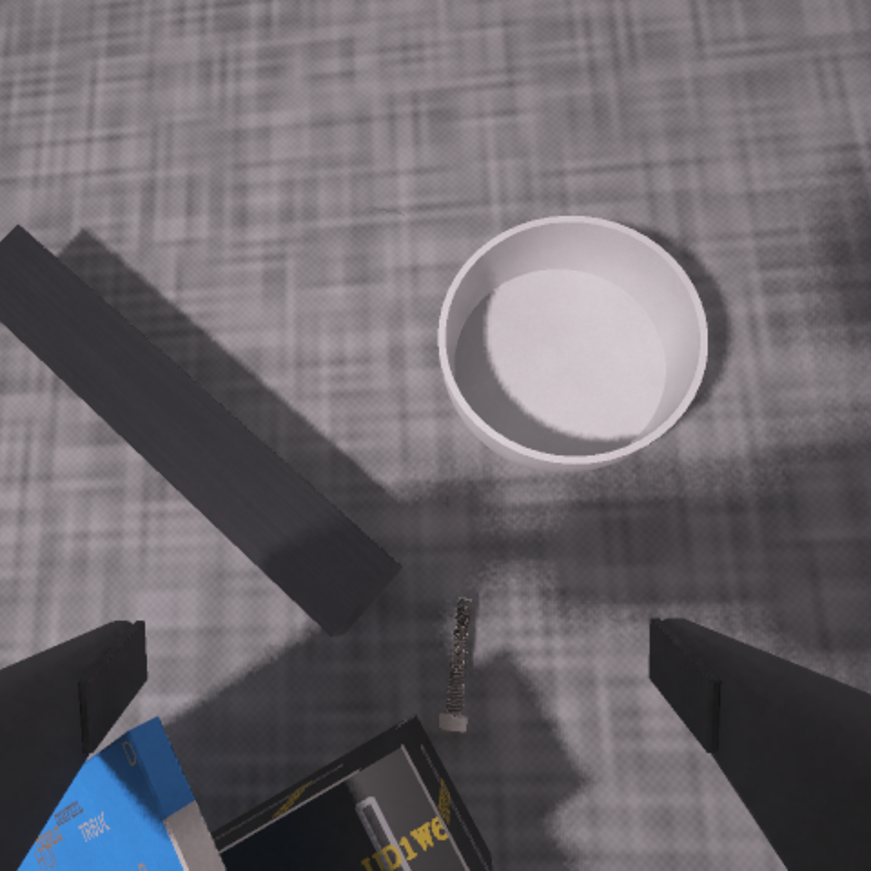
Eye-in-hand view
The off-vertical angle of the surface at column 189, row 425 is 90 degrees.
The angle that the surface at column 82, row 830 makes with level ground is 39 degrees.
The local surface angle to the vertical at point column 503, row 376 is 90 degrees.
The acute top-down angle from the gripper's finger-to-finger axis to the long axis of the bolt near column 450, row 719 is 83 degrees.
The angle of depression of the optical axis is 77 degrees.
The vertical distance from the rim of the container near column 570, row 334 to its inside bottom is 2.5 centimeters.
